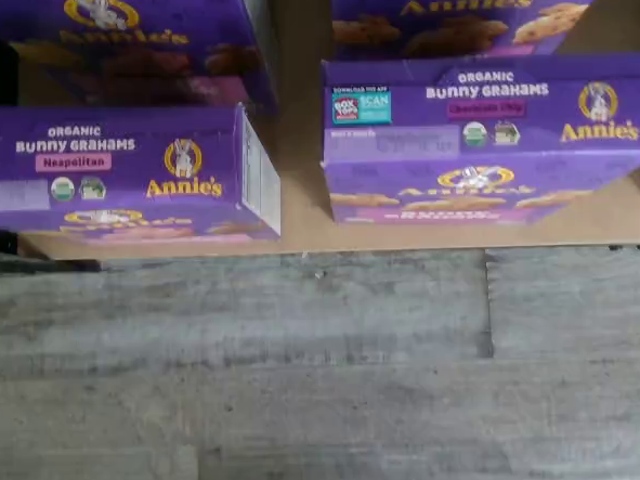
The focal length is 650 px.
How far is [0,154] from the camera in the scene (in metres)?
0.276

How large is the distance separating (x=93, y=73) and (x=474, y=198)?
23.7cm

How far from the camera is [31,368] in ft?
1.777

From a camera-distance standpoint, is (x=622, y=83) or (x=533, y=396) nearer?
(x=622, y=83)

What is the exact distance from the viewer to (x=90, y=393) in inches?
21.12

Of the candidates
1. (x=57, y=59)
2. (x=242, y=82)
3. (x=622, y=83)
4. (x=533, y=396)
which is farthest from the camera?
(x=533, y=396)

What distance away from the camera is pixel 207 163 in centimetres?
27.3

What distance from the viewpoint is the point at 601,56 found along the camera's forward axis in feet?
0.892

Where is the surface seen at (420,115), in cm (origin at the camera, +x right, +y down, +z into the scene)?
(4.2, -5.2, 27.1)

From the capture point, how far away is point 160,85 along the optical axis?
0.413m

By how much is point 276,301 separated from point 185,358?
8.7 cm

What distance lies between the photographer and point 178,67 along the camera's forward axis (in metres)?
0.381

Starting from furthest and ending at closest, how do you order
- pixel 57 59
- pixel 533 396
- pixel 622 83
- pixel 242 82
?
pixel 533 396, pixel 242 82, pixel 57 59, pixel 622 83

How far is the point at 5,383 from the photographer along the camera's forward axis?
0.541m

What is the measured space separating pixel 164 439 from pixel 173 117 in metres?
0.336

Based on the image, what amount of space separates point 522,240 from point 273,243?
0.587 feet

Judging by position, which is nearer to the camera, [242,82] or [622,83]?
[622,83]

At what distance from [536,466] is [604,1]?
35.5 centimetres

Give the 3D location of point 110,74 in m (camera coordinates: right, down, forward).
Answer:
(-0.125, -0.099, 0.395)

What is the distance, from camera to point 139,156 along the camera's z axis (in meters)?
0.273

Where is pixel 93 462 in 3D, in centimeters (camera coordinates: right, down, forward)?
(-18.3, 17.9, 52.9)

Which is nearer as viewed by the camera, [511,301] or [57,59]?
[57,59]

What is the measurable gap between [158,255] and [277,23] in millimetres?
191
